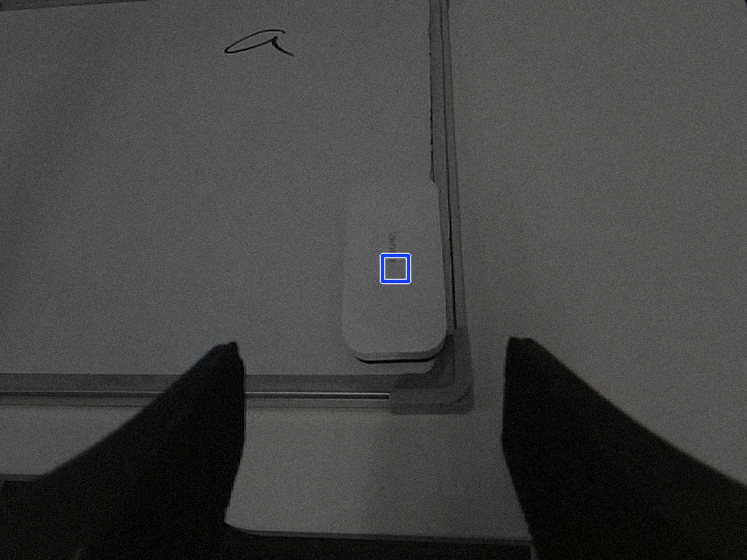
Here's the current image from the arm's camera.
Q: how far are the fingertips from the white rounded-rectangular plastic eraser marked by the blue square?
My estimate: 24.1 cm.
